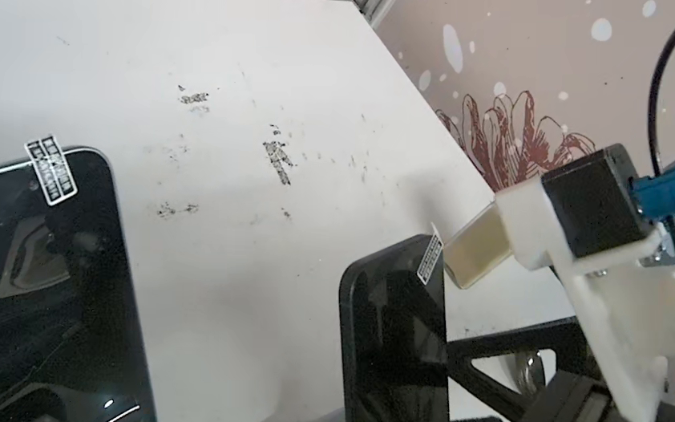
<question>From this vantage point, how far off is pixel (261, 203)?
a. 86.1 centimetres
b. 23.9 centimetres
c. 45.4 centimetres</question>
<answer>c. 45.4 centimetres</answer>
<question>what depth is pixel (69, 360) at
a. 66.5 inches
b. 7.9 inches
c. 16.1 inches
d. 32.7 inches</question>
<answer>b. 7.9 inches</answer>
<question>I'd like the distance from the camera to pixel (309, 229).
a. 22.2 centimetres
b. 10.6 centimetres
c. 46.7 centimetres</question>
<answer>c. 46.7 centimetres</answer>
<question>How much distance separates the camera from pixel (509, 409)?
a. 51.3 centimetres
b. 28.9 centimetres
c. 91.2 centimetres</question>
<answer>b. 28.9 centimetres</answer>
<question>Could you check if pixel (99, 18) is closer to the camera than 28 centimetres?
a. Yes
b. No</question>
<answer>b. No</answer>
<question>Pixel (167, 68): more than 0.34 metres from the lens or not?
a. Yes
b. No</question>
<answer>a. Yes</answer>
